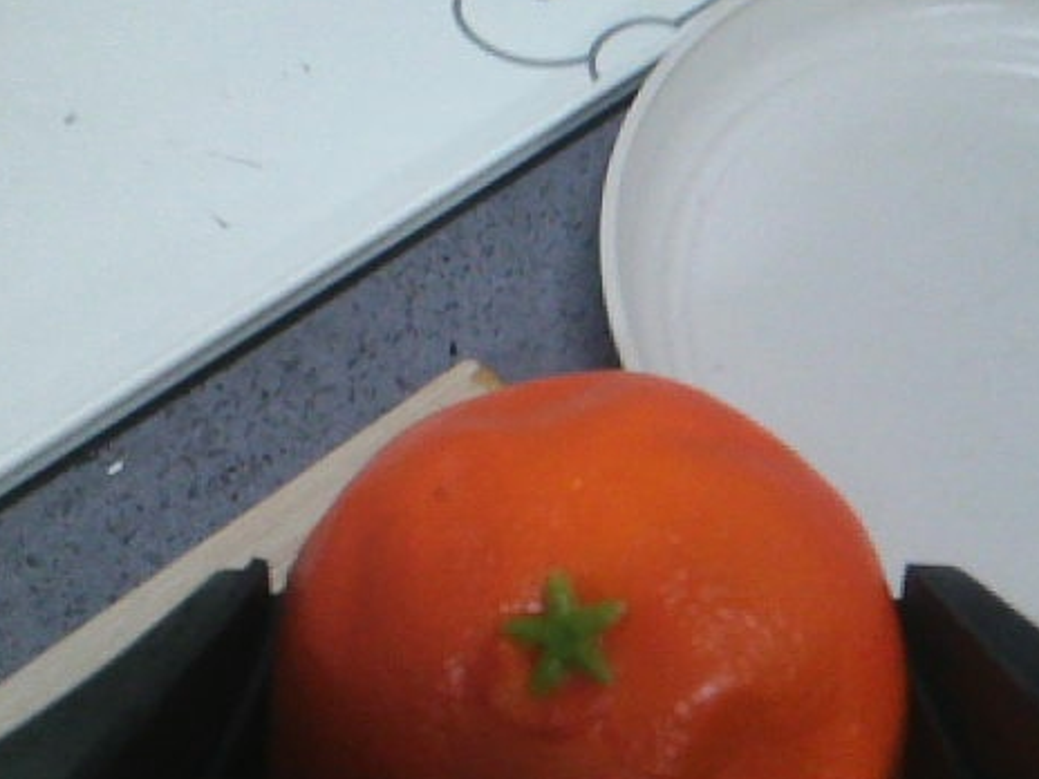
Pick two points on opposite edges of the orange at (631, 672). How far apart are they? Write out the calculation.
Real span ≈ 5.8 cm
Edges: (276, 672), (903, 672)
Span in pixels = 903 - 276 = 627 px
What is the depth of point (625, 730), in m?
0.085
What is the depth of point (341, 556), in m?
0.101
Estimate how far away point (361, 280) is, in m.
0.239
